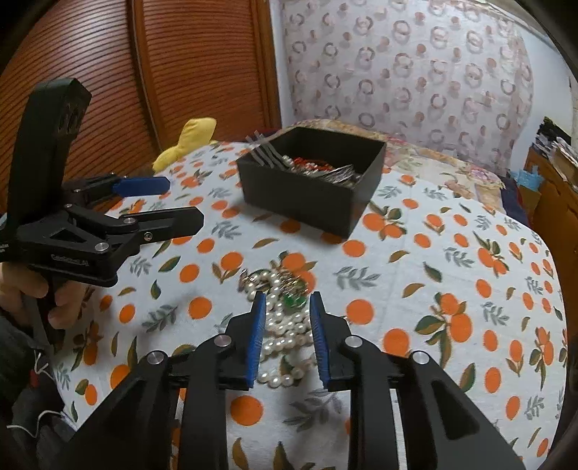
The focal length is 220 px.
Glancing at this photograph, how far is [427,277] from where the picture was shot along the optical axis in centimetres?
16.3

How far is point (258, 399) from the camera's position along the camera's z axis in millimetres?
114

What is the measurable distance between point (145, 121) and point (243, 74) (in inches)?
23.20

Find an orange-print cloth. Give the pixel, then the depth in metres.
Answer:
(450, 289), 0.151 metres

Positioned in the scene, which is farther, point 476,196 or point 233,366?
point 476,196

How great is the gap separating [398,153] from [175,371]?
123.3 cm

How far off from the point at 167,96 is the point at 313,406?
3.246 ft

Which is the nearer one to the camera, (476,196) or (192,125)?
(192,125)

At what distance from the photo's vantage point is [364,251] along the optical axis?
7.53 inches

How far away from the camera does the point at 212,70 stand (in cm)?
75.2

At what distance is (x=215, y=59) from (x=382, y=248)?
1.099 m

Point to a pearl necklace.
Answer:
(285,325)

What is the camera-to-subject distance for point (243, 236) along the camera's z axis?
217 mm

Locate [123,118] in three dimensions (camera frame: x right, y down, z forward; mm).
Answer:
(-607, -463, 556)

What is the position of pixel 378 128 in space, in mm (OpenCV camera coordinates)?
(832, -1054, 1719)

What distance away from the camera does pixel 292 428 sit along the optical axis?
9.9cm

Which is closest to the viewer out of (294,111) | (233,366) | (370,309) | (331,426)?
(233,366)

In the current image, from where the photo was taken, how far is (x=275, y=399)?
11.4 cm

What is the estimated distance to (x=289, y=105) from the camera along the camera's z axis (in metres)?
2.012
